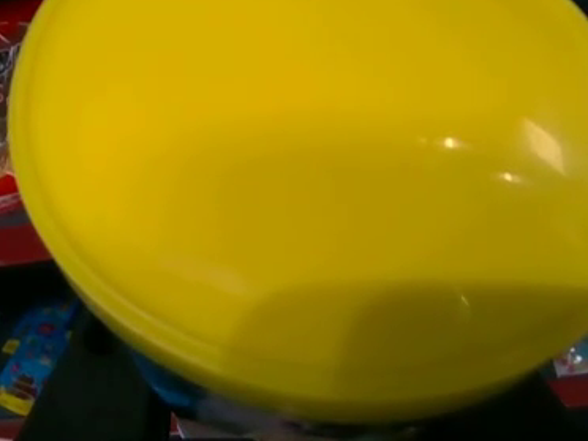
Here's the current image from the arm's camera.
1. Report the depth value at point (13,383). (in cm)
81.5 cm
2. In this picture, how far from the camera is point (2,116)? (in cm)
51.6 cm
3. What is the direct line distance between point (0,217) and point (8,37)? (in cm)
20.3 cm
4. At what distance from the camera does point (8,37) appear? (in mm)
534 mm
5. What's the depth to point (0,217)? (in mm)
504 mm
